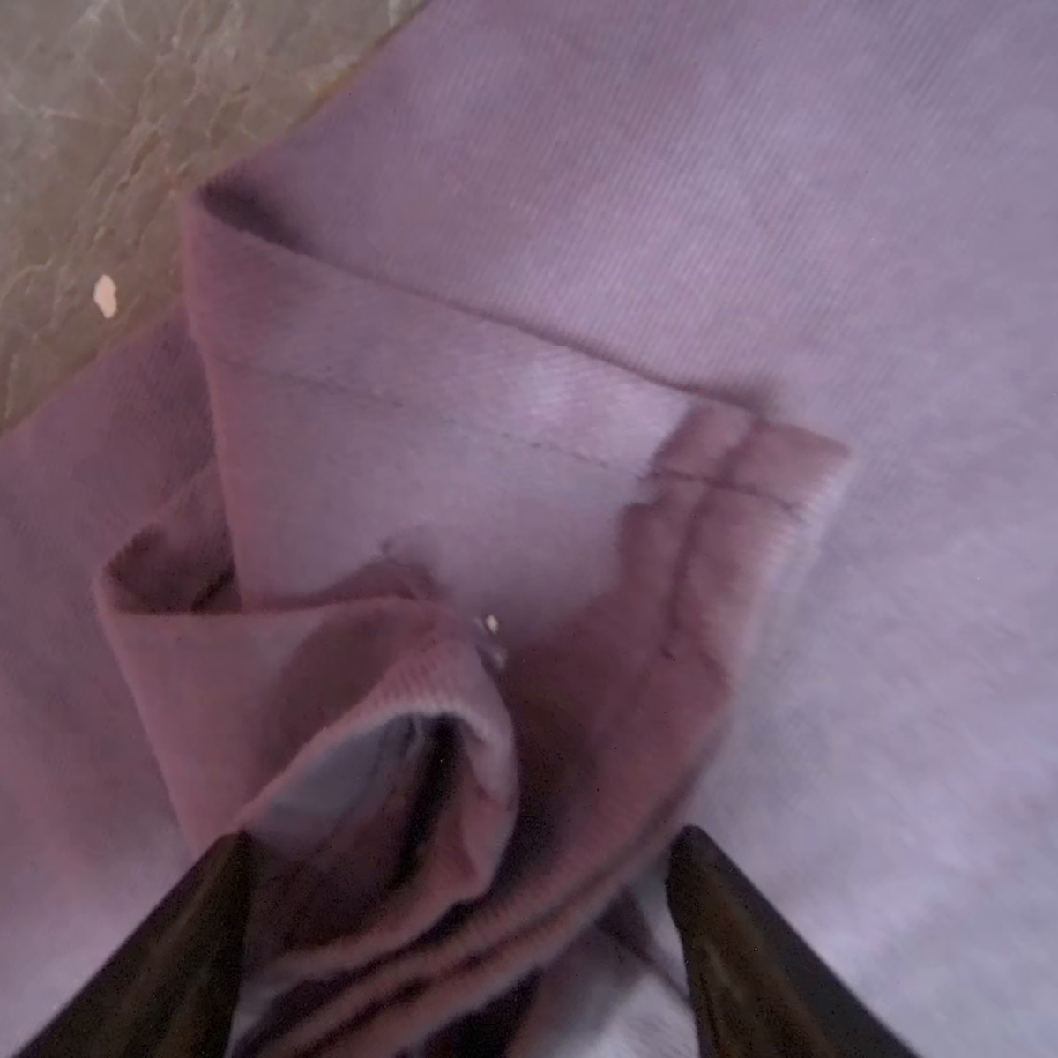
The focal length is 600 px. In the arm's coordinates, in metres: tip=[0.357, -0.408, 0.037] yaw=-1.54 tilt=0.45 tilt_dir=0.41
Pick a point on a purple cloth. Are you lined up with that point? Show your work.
Purple cloth: pixel (945, 229)
Spot straight below the gripper: (469, 818)
Error right in the picture: about 0.071 m
Error up in the picture: about 0.091 m
Picture right, in the arm's axes = (cos(yaw), sin(yaw)) = (cos(-1.54), sin(-1.54)) = (0.031, -1.000)
Picture up, in the arm's axes = (-sin(yaw), cos(yaw)) = (1.000, 0.031)
Move = error right * picture right + error up * picture up = 0.071 * (0.031, -1.000) + 0.091 * (1.000, 0.031) = (0.093, -0.068) m
Target = tip + move = (0.357, -0.408) + (0.093, -0.068) = (0.450, -0.476) m
Length of the move = sqrt(0.093^2 + (-0.068)^2) = 0.115 m
Lined up (within 0.02 m)? 0.115 >= 0.02, so no
